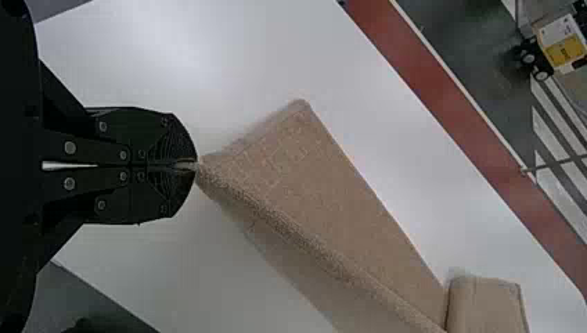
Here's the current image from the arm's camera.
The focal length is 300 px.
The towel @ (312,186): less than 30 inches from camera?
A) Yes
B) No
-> A
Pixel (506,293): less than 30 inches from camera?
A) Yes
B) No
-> A
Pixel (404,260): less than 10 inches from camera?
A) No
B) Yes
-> A
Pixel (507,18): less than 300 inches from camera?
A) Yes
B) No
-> A
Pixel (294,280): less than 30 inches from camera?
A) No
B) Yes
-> B
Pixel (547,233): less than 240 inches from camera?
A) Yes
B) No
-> A
